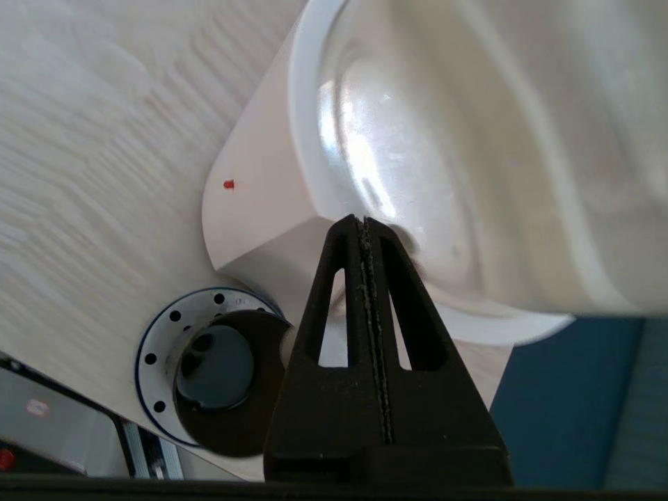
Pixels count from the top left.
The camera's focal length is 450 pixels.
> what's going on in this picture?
a closed black gripper points at a white container on a pale wood-look surface, with a round cup-like object with a dotted rim beside it.
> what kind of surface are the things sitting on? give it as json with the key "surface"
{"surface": "pale wood-grain tabletop"}
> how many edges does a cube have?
twelve edges
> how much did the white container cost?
can't tell from the photo
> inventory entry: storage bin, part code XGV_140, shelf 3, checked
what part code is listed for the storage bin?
the part code is XGV_140.
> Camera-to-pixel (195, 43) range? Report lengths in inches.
16.5
